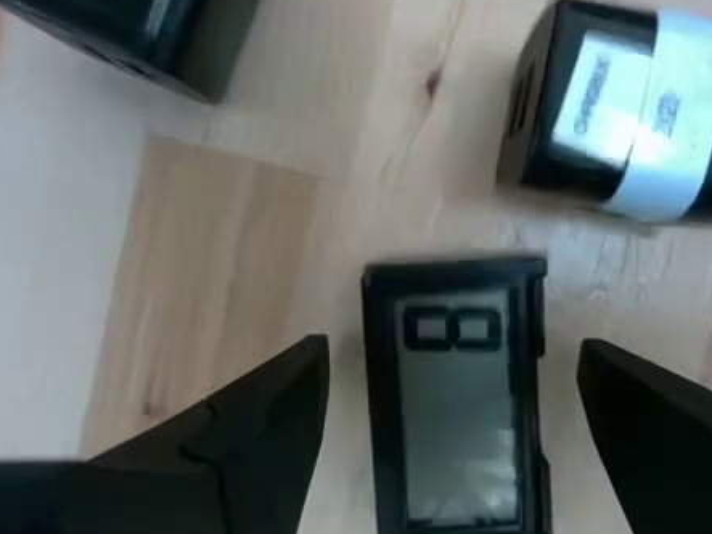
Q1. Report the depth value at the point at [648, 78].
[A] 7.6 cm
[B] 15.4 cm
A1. A

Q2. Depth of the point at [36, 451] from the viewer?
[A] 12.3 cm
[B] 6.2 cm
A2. A

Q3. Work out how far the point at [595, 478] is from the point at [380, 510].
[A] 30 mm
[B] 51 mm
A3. B

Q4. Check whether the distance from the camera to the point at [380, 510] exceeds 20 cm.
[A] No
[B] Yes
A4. A

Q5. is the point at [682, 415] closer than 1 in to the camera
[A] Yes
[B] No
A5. B

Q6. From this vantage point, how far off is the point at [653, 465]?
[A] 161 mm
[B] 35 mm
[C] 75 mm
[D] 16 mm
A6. C

